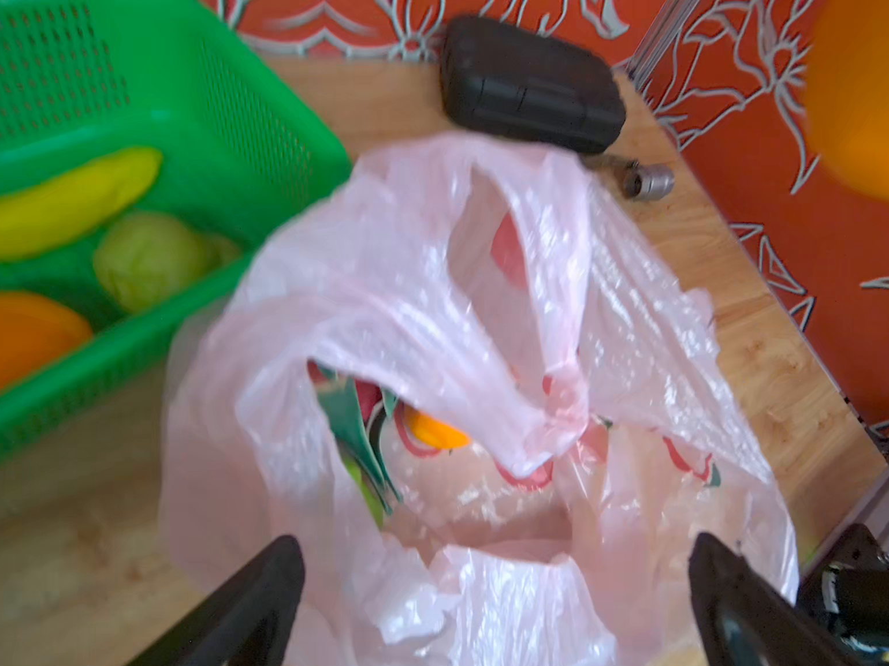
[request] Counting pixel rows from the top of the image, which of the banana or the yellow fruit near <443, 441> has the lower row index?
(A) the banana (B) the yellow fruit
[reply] A
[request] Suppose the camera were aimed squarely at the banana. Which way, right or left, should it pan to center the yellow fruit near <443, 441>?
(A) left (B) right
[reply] B
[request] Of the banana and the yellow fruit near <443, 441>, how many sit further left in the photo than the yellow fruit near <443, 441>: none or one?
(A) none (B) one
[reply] B
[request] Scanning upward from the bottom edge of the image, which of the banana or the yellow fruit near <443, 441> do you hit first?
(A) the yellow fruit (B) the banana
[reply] A
